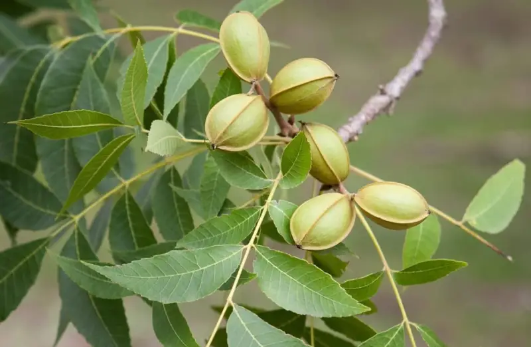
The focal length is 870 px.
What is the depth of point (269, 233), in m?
0.560
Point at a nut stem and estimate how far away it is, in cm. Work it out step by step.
Position in the image: (277, 114)
Endpoints: (253, 82), (293, 137)
Size in the image = √((293 - 253)² + (137 - 82)²) = 68 px
Actual size ≈ 4.2 cm
Depth = focal length × actual size / size in the image = 870 × 4.2 / 68 = 53.7 cm
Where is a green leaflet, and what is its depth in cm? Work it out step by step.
Position in the image: (176, 273)
Endpoints: (87, 265), (239, 264)
Size in the image = √((239 - 87)² + (265 - 264)²) = 152 px
Actual size ≈ 7.9 cm
Depth = focal length × actual size / size in the image = 870 × 7.9 / 152 = 45.2 cm
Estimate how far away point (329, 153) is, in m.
0.502
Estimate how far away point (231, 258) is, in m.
0.463
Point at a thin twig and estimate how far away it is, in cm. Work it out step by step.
Position in the image: (439, 213)
Endpoints: (350, 165), (511, 257)
Size in the image = √((511 - 350)² + (257 - 165)²) = 185 px
Actual size ≈ 12.1 cm
Depth = focal length × actual size / size in the image = 870 × 12.1 / 185 = 56.9 cm
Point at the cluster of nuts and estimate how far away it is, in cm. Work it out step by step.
Position in the image: (322, 139)
Endpoints: (221, 25), (390, 229)
Size in the image = √((390 - 221)² + (229 - 25)²) = 265 px
Actual size ≈ 14.9 cm
Depth = focal length × actual size / size in the image = 870 × 14.9 / 265 = 48.9 cm
